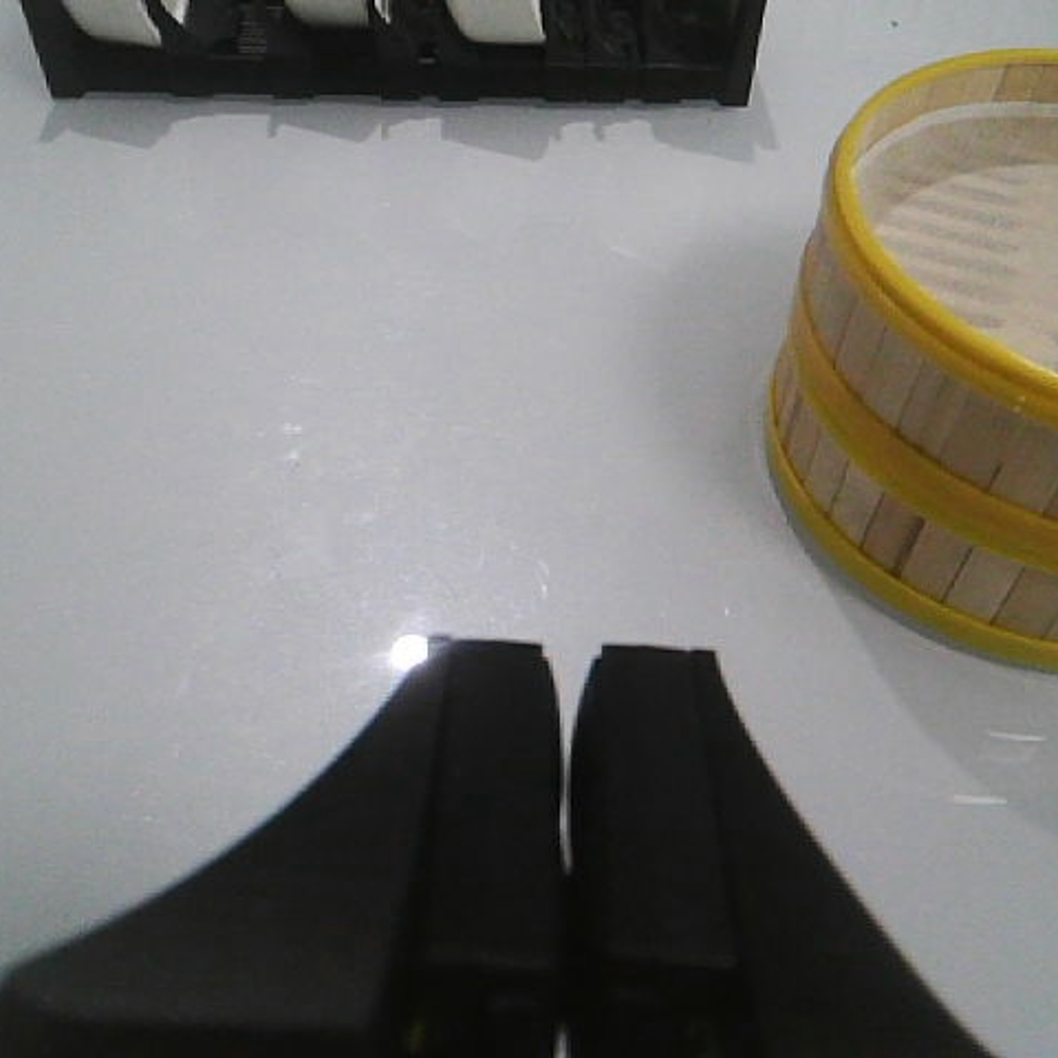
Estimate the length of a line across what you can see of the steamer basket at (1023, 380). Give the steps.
Real size ≈ 24.4 cm
Edge pixels: (1021, 54), (1021, 660)
Apparent size = 660 − 54 = 606 px
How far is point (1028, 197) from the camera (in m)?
0.439
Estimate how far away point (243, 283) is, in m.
0.524
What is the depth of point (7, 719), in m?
0.370
